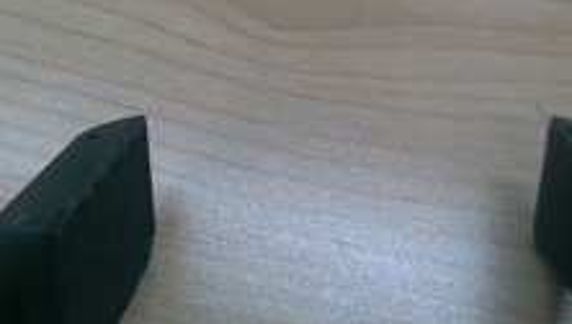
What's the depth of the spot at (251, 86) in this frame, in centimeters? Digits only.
12.1
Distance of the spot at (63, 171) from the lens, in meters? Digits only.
0.074
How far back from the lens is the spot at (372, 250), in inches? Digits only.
4.1
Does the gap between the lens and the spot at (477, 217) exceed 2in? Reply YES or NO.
YES.
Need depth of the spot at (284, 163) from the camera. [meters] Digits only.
0.113
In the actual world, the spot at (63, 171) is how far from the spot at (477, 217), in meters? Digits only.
0.074
